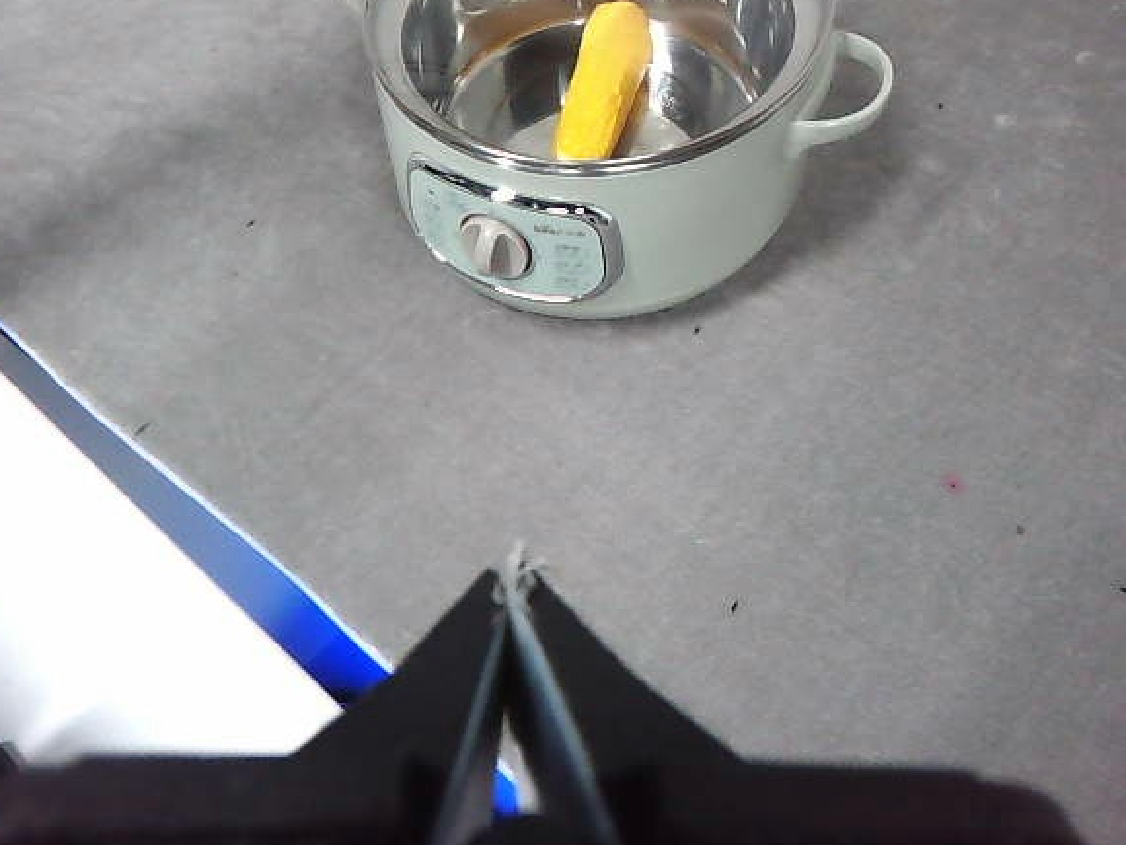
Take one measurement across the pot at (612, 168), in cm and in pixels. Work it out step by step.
Physical span ≈ 22.4 cm
Opposite edges: (384, 138), (842, 138)
Span in pixels = 842 − 384 = 458 px
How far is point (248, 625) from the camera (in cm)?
44.7
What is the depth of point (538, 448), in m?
0.480
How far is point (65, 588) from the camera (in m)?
0.461
